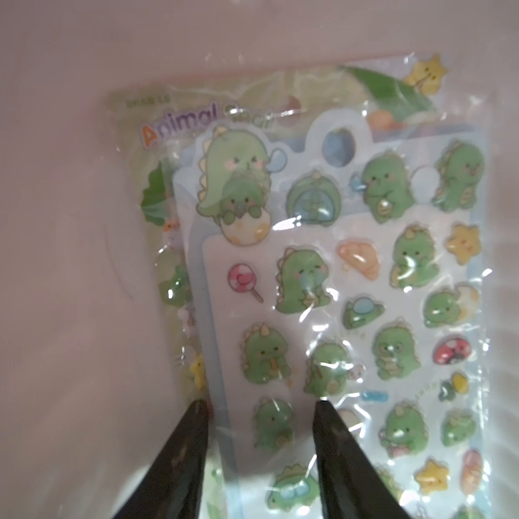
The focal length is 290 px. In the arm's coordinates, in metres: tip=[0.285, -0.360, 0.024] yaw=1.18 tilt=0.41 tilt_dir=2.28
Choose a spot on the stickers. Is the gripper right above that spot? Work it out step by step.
Stickers: at (358, 292)
Going straight down, the gripper lands at: (254, 409)
Offset right in the image ≈ 0.035 m
Offset up in the image ≈ 0.038 m
Image right, in the arm's axes = (cos(yaw), sin(yaw)) = (cos(1.18), sin(1.18)) = (0.381, 0.925)
Image up, in the arm's axes = (-sin(yaw), cos(yaw)) = (-0.925, 0.381)
Move = offset right × image right + offset up × image up = 0.035 × (0.381, 0.925) + 0.038 × (-0.925, 0.381) = (-0.022, 0.047) m
Goal = tip + move = (0.285, -0.360) + (-0.022, 0.047) = (0.263, -0.313) m
Length of the move = √((-0.022)² + 0.047²) = 0.052 m
Lined up (within 0.02 m)? 0.052 ≥ 0.02, so no
